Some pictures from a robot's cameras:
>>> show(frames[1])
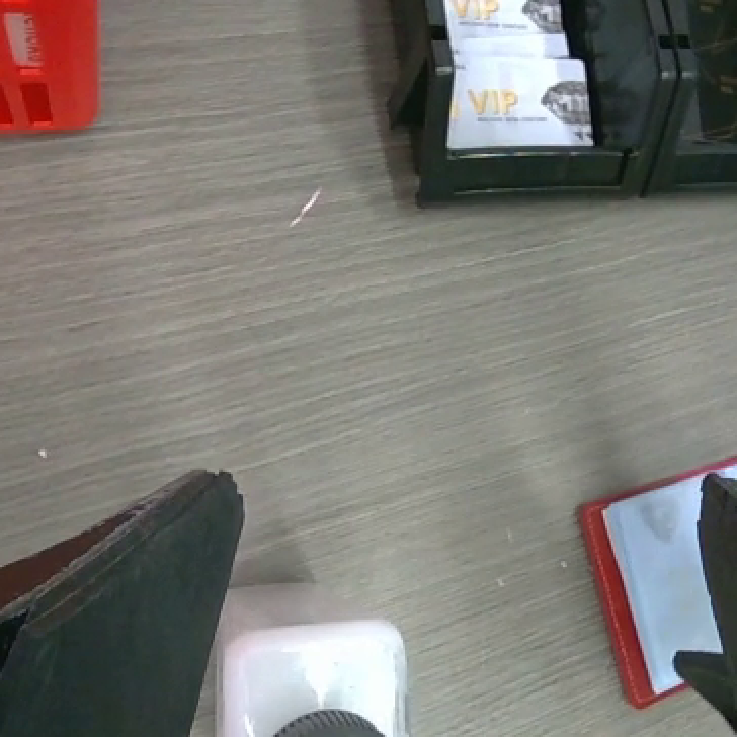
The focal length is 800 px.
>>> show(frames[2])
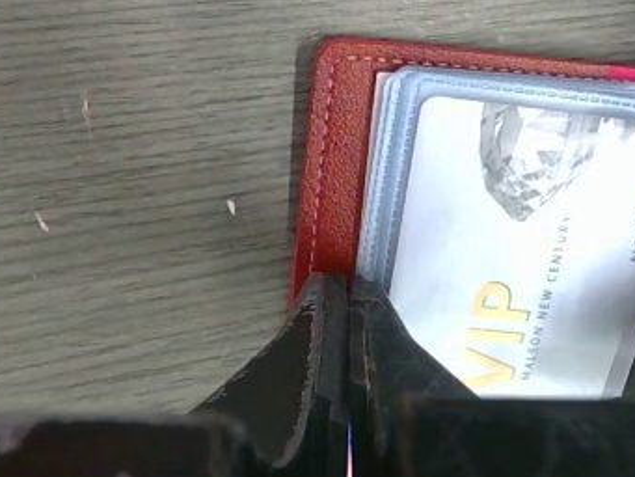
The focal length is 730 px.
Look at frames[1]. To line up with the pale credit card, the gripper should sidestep right.
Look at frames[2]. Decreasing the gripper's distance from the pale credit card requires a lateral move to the right.
